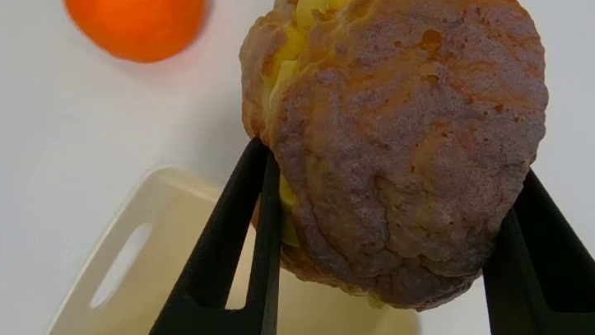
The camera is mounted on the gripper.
Input: Does the gap between the lens and point (453, 100) exceed 20 cm?
(A) Yes
(B) No
Output: (B) No
Input: whether point (348, 130) is farther from the viewer than point (101, 121)
(A) No
(B) Yes
Output: (A) No
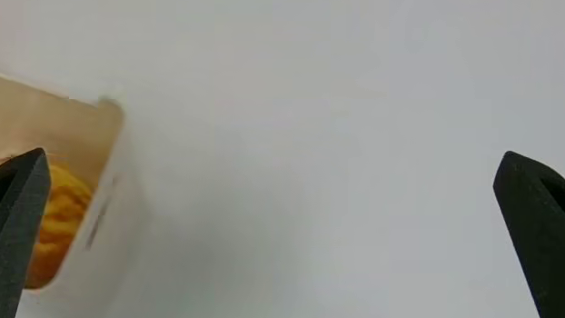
Input: Does the gap between the lens and point (209, 59) exceed 60 cm?
(A) Yes
(B) No
Output: (B) No
Input: whether point (223, 317) is farther from the viewer than point (402, 7)
(A) Yes
(B) No
Output: (B) No
